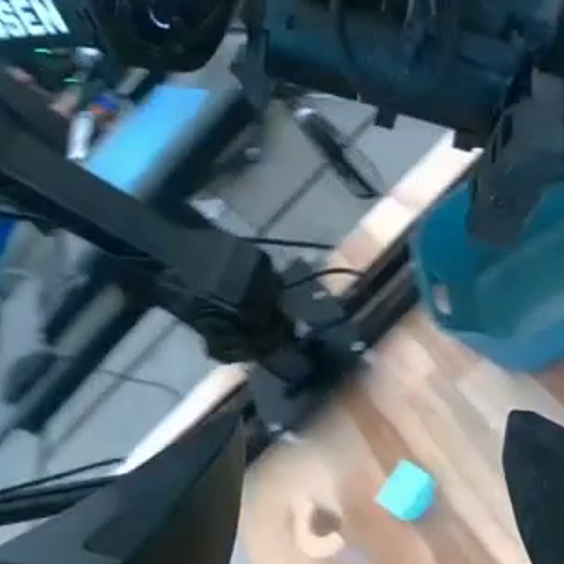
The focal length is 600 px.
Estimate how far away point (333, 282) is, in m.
0.630
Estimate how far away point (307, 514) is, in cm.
45.5
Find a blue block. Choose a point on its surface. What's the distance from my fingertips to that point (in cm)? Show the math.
Where the fingertips would meet: pixel (378, 444), depth ≈ 10.9 cm
Blue block: pixel (405, 498), depth ≈ 41.8 cm
Ahead = object depth - fingertip depth = 41.8 - 10.9 = 30.9 cm
Right of the fingertips ≈ 4.9 cm
Down from the fingertips ≈ 9.0 cm
Total distance = √(ahead² + right² + down²) = √(30.9² + 4.9² + 9.0²) = 32.6 cm
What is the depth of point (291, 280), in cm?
62.5
